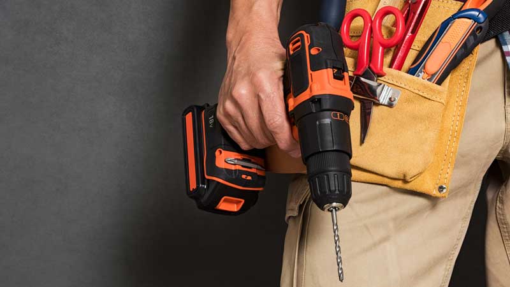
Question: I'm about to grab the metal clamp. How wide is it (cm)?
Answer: 1.8

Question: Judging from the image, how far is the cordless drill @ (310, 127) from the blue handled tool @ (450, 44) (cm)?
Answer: 16.3

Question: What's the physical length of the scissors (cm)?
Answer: 12.7

